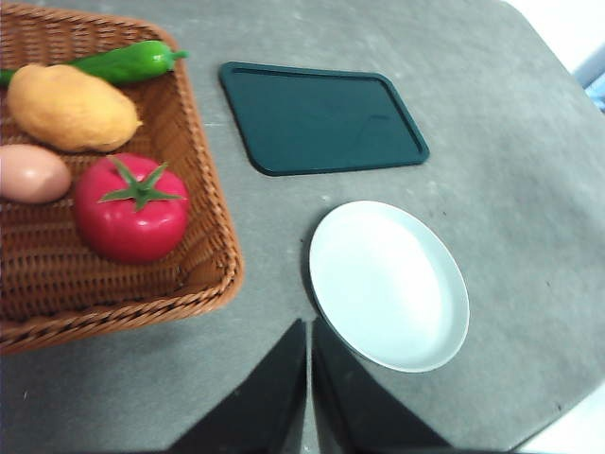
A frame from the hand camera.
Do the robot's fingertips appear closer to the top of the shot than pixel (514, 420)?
Yes.

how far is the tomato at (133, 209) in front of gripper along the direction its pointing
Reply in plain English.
17.9 cm forward.

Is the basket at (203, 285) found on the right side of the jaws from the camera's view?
no

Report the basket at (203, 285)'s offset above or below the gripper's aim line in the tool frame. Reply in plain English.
Shift 8.8 cm down.

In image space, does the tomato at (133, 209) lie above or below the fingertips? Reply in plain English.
In the photo, the tomato at (133, 209) is above the fingertips.

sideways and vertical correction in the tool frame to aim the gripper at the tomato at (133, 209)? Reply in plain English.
Shift 12.3 cm left and 2.2 cm down.

